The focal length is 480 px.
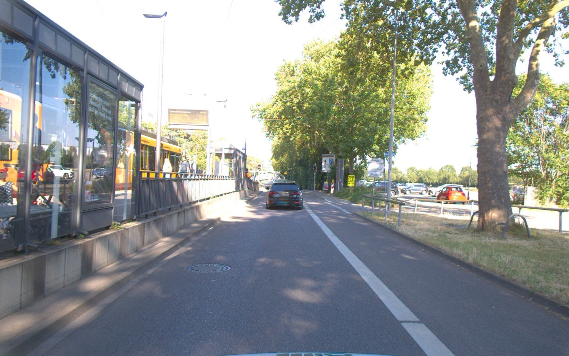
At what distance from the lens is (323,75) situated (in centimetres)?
3971

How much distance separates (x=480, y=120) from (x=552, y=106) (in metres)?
23.5

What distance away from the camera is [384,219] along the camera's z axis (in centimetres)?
1737

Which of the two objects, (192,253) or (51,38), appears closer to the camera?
(51,38)

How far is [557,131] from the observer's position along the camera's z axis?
3220cm

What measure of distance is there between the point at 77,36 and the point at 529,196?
115 ft

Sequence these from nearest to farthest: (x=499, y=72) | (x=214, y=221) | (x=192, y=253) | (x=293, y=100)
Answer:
(x=192, y=253) < (x=499, y=72) < (x=214, y=221) < (x=293, y=100)

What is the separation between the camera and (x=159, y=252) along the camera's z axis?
8954 mm

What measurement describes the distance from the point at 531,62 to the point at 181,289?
13.2 m

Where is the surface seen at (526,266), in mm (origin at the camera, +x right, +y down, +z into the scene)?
(3847, 1417, 7759)

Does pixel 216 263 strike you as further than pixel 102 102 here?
Yes

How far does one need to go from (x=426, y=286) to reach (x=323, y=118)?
31.7 metres

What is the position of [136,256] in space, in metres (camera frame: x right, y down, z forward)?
(-2.66, 1.35, 8.33)

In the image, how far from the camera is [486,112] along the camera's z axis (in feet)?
46.5

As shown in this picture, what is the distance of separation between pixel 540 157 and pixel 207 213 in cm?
2791

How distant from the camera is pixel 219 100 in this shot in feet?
79.7

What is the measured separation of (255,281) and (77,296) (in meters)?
2.41

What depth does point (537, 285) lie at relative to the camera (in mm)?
6466

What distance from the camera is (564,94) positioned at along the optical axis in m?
32.6

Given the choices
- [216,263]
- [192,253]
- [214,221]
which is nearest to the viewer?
[216,263]

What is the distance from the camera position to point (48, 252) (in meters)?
5.45

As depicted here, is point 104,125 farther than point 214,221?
No

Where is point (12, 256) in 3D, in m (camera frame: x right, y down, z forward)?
(-2.91, 0.82, 5.03)
